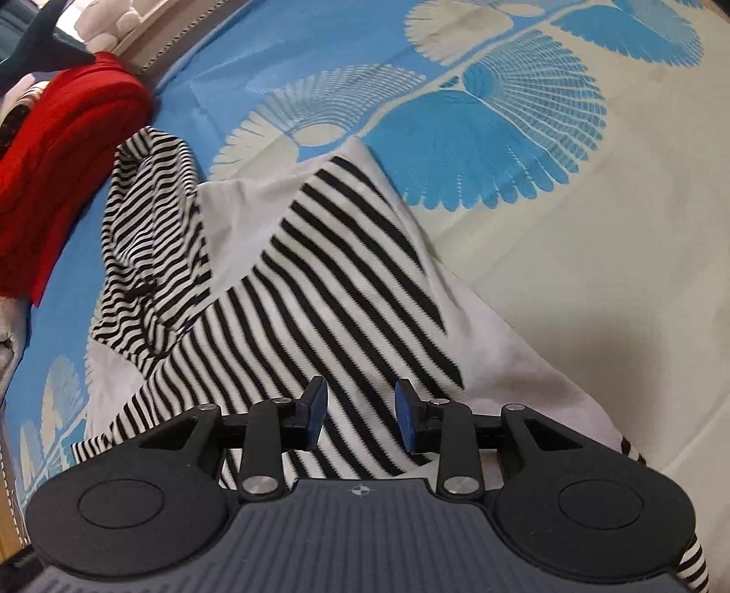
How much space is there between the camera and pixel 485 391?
6.92 inches

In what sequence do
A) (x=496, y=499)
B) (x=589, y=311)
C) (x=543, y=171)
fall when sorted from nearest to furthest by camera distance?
(x=496, y=499)
(x=589, y=311)
(x=543, y=171)

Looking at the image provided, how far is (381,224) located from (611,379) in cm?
17.9

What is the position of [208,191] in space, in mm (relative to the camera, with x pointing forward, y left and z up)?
(289, 145, 109)

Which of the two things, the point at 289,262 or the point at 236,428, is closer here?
the point at 236,428

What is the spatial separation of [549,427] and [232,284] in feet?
0.86

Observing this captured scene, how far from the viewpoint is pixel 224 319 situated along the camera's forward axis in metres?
0.25

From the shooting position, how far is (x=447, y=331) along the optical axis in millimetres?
195

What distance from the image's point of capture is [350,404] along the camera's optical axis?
0.21m

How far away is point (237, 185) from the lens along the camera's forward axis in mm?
296

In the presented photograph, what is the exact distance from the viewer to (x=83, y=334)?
1.329ft

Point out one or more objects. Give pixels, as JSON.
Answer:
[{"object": "folded red cloth", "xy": [59, 151]}]

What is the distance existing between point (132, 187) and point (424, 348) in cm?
45.0

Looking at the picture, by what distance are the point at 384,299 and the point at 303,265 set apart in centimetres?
6.7

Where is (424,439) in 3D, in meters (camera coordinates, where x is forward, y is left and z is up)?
(0.093, -0.018, -0.038)

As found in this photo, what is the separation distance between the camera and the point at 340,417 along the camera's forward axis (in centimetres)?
20.7

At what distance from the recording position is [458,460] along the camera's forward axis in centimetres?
6.6

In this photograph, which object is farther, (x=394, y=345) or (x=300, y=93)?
(x=300, y=93)
